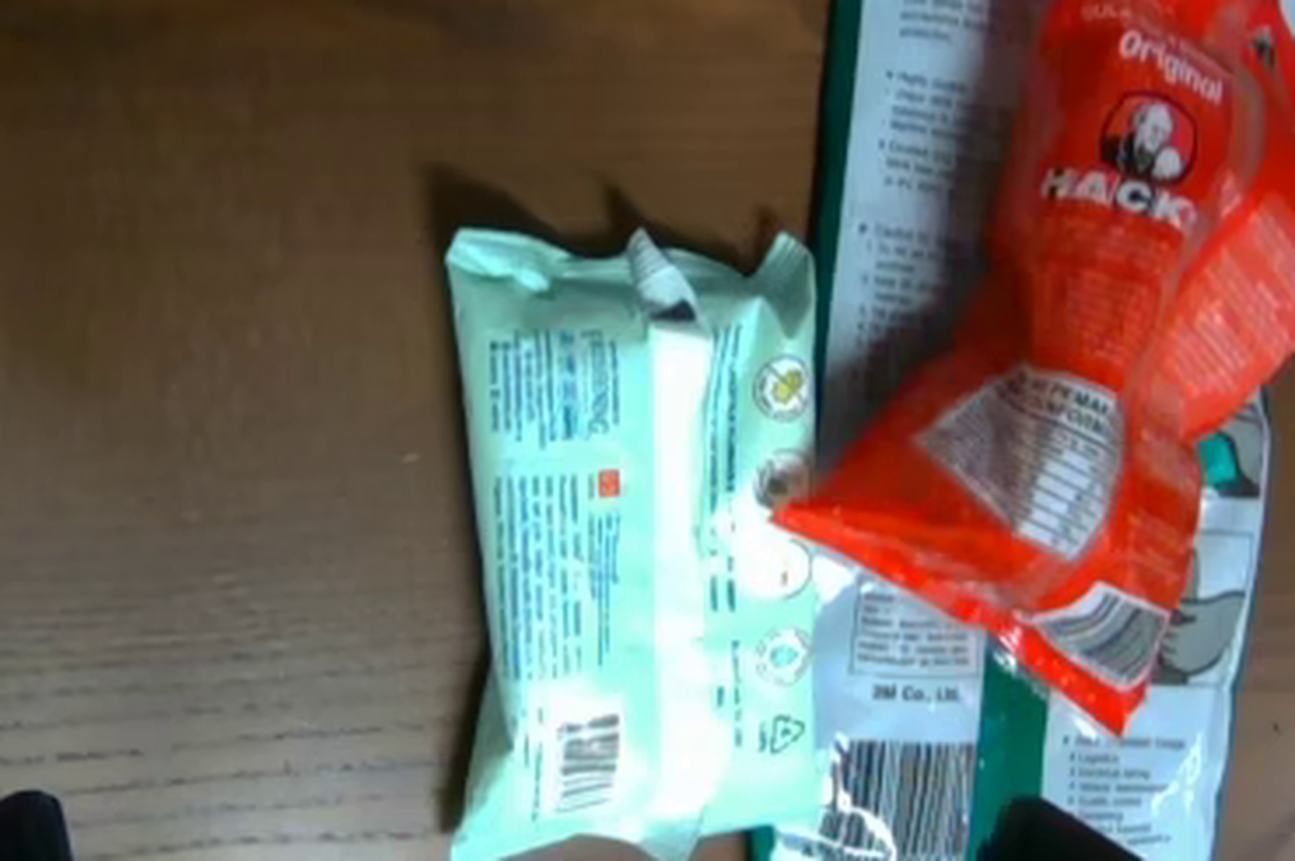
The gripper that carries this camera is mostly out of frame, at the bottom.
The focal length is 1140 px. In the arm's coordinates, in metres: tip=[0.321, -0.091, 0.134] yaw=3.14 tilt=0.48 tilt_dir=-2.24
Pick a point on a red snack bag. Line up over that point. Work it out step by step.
Red snack bag: pixel (1202, 208)
Spot straight below the gripper: (294, 561)
Offset right in the image ~ 0.161 m
Offset up in the image ~ 0.072 m
Image right, in the arm's axes = (cos(yaw), sin(yaw)) = (cos(3.14), sin(3.14)) = (-1.000, 0.002)
Image up, in the arm's axes = (-sin(yaw), cos(yaw)) = (-0.002, -1.000)
Move = offset right * image right + offset up * image up = 0.161 * (-1.000, 0.002) + 0.072 * (-0.002, -1.000) = (-0.161, -0.072) m
New position = tip + move = (0.321, -0.091) + (-0.161, -0.072) = (0.160, -0.163) m
Distance to move = sqrt((-0.161)**2 + (-0.072)**2) = 0.176 m
Lined up already (within 0.02 m)? 0.176 >= 0.02, so no
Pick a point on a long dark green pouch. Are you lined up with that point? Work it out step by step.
Long dark green pouch: pixel (946, 740)
Spot straight below the gripper: (294, 561)
Offset right in the image ~ 0.148 m
Offset up in the image ~ -0.045 m
Image right, in the arm's axes = (cos(yaw), sin(yaw)) = (cos(3.14), sin(3.14)) = (-1.000, 0.002)
Image up, in the arm's axes = (-sin(yaw), cos(yaw)) = (-0.002, -1.000)
Move = offset right * image right + offset up * image up = 0.148 * (-1.000, 0.002) + (-0.045) * (-0.002, -1.000) = (-0.148, 0.045) m
New position = tip + move = (0.321, -0.091) + (-0.148, 0.045) = (0.173, -0.046) m
Distance to move = sqrt((-0.148)**2 + 0.045**2) = 0.155 m
Lined up (within 0.02 m)? 0.155 >= 0.02, so no
